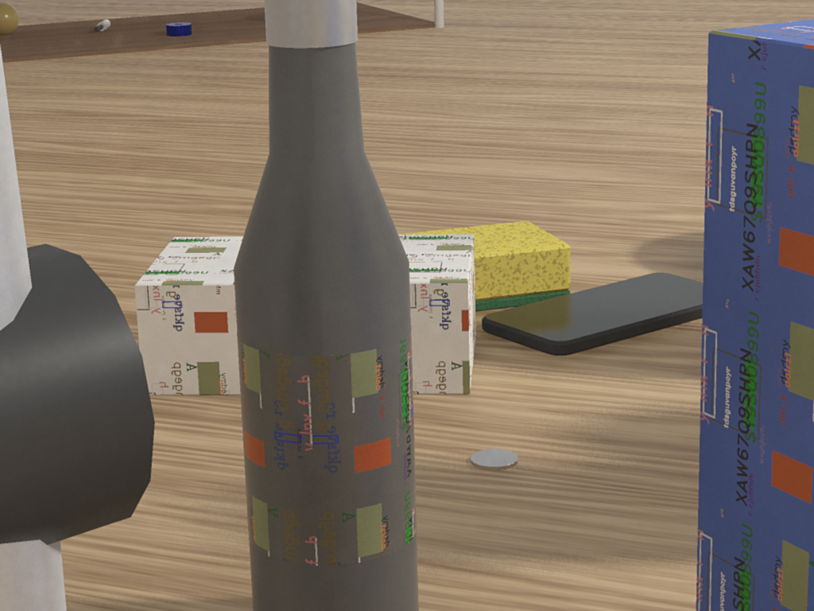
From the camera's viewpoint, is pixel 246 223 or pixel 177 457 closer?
pixel 177 457

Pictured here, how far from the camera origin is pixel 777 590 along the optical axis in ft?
1.68

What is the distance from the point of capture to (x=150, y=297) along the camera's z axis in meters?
0.87

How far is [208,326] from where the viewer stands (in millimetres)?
876

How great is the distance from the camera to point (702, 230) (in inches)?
46.92

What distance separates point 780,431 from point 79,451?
0.20 meters

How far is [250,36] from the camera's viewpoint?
2.20m

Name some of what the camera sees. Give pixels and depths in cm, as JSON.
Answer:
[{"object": "phone", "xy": [600, 314], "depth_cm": 97.7}]

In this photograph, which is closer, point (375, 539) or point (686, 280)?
point (375, 539)

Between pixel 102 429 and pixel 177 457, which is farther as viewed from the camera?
pixel 177 457

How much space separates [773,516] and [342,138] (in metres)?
0.18

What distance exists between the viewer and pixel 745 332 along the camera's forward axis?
0.51 metres

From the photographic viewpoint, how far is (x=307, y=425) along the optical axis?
22.70 inches

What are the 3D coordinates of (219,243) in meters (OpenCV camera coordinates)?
(-0.102, -0.034, 0.947)

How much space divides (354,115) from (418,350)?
31.4cm

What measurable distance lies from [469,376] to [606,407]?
0.07m

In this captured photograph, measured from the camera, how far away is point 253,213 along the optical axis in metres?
0.58

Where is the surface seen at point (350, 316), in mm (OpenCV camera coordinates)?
(-18, 4, 568)
